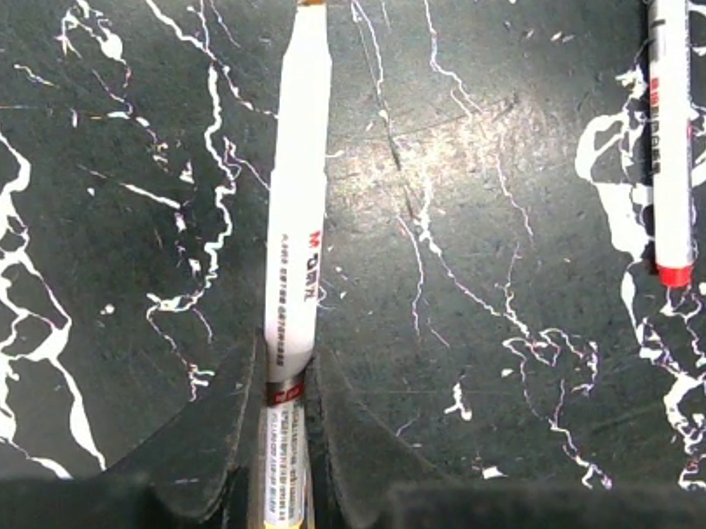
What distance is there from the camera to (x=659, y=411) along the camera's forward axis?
258 millimetres

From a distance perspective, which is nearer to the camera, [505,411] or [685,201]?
[685,201]

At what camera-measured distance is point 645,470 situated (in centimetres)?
26.8

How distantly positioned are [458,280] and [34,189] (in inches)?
5.34

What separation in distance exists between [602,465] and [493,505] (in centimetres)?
25.4

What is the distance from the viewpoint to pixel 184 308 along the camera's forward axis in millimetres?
219

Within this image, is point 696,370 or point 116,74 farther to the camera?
point 696,370

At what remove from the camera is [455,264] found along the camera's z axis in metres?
0.225

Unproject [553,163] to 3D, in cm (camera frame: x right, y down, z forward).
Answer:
(6.1, -3.1, 21.7)

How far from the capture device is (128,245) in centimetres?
20.8

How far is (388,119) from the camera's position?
0.205 m

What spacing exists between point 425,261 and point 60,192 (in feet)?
0.378

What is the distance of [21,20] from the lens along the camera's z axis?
181 mm

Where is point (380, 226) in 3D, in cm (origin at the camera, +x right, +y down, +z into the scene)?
(0.8, -1.2, 21.7)

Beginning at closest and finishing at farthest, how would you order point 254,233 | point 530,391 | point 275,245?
point 275,245, point 254,233, point 530,391

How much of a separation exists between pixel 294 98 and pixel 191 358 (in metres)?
0.135

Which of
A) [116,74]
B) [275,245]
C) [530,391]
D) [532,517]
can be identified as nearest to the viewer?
[532,517]

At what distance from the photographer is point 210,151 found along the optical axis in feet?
0.660

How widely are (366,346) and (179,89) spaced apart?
102 mm

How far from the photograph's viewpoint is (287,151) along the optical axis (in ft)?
0.382

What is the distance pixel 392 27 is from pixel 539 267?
91 mm

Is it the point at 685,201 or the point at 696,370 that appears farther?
the point at 696,370

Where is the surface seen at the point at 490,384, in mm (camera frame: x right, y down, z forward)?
(48, 42, 244)
